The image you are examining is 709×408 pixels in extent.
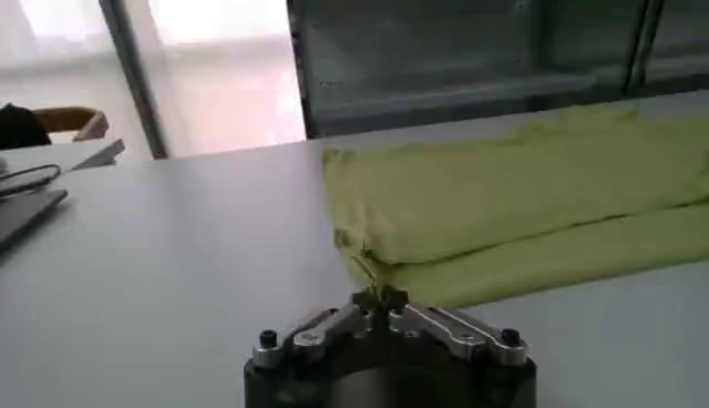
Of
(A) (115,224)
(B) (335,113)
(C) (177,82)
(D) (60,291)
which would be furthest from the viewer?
(C) (177,82)

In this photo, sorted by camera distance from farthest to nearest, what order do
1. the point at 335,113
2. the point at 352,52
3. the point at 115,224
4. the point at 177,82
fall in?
the point at 177,82, the point at 352,52, the point at 335,113, the point at 115,224

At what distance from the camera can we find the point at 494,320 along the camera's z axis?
0.658ft

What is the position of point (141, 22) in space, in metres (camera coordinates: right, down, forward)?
(-0.846, -0.732, 1.430)

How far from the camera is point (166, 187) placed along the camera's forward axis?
0.44 meters

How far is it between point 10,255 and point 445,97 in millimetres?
1030

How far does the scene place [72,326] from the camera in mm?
230

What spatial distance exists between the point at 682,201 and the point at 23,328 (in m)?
0.49

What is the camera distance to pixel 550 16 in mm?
1339

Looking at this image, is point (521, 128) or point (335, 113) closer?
point (521, 128)

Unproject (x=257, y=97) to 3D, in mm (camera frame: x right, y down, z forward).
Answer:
(-427, -484, 1587)

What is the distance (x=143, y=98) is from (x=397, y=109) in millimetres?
1129

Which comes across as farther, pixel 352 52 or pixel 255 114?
pixel 255 114

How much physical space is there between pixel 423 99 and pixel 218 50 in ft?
3.04

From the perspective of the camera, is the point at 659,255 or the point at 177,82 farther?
the point at 177,82

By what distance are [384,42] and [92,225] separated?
1.23 m

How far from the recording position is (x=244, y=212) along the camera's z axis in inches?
14.11

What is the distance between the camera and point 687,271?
0.22 meters

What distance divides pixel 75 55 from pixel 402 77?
4.325 feet

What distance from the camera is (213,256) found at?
29.0 centimetres

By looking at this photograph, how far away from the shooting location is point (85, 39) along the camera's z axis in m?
1.45

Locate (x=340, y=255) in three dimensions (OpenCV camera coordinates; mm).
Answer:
(-11, 35, 274)

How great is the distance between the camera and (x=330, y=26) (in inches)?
51.30
